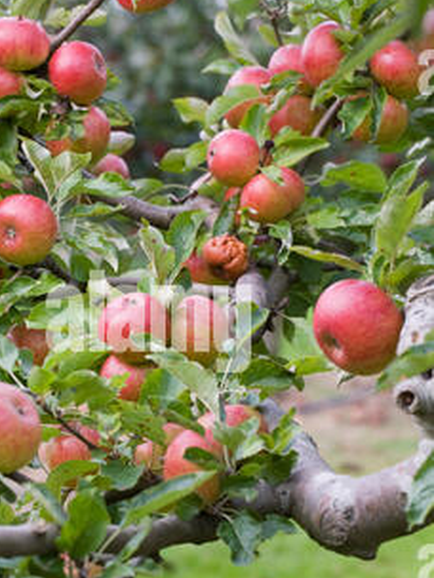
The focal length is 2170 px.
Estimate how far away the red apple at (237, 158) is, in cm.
221.0
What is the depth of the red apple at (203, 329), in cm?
201.0
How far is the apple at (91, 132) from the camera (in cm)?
224.1
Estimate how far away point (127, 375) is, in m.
1.985
